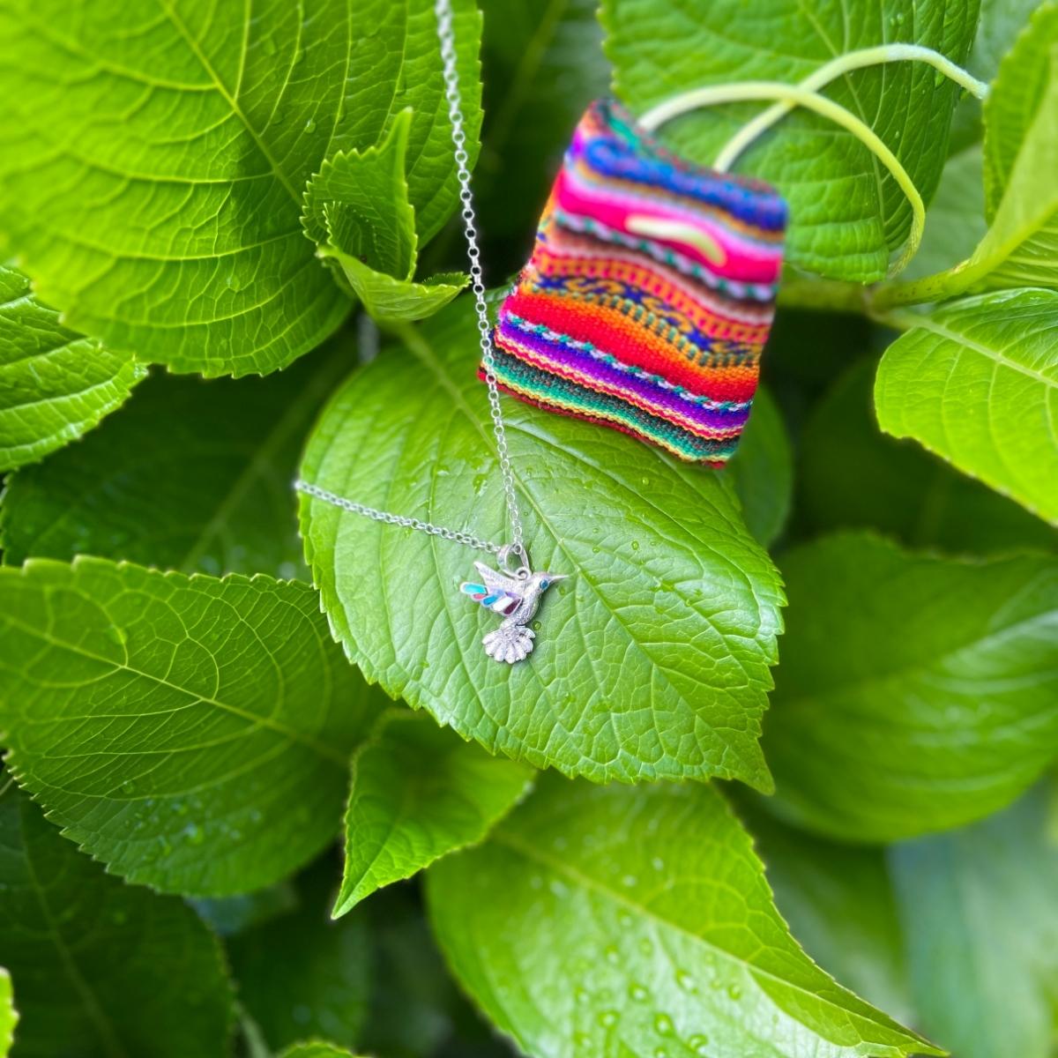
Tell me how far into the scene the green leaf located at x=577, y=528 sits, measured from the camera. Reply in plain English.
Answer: The green leaf located at x=577, y=528 appears at a camera distance of 258 mm.
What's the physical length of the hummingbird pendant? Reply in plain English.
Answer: Tip to tip, the hummingbird pendant measures about 21 mm.
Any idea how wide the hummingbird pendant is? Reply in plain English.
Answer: The span of the hummingbird pendant from edge to edge is 15 mm.
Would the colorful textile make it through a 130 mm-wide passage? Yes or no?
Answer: Yes
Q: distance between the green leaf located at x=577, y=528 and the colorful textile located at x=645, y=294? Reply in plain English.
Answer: The vector from the green leaf located at x=577, y=528 to the colorful textile located at x=645, y=294 has a length of 46 mm.
